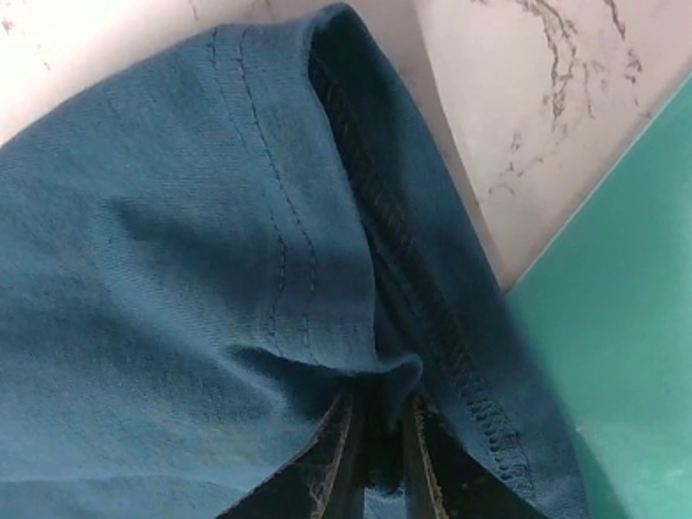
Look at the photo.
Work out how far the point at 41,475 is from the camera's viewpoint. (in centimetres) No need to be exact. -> 18 centimetres.
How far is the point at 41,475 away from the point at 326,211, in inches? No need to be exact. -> 4 inches.
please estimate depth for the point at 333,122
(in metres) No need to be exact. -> 0.13 metres.
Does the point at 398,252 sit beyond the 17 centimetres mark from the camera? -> No.
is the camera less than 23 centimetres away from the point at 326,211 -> Yes.
